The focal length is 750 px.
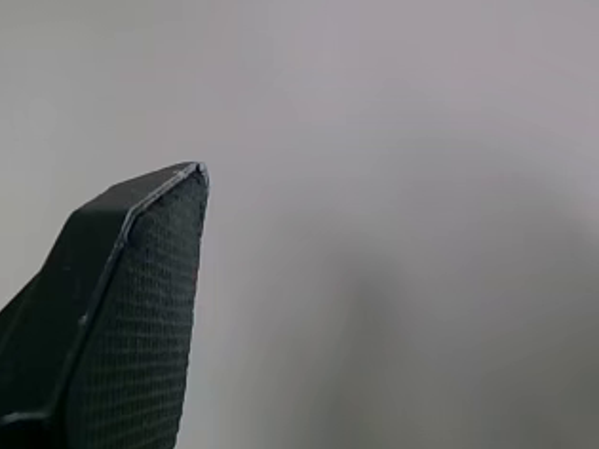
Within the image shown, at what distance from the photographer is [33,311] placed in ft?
0.222

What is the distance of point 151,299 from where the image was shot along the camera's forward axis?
80mm

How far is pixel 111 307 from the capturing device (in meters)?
0.070

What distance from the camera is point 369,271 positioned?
156 millimetres

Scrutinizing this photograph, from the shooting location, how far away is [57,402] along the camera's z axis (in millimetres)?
61

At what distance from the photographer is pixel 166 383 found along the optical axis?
8.5cm

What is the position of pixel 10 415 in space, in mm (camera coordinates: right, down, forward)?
(-22, 15, 61)

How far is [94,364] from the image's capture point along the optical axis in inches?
2.61

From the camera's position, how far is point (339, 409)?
0.138 metres

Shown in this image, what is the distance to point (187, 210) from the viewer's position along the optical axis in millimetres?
97
